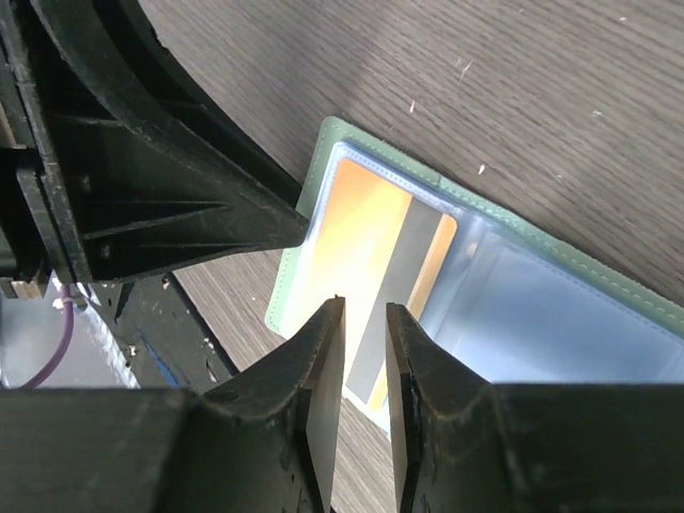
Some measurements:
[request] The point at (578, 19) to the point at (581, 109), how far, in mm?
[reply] 24mm
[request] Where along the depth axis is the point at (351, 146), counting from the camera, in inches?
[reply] 6.9in
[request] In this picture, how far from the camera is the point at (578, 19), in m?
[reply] 0.121m
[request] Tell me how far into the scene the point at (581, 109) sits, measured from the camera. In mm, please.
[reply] 124mm
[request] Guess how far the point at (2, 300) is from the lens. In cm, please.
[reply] 61.9cm
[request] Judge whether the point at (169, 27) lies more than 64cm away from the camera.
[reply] no
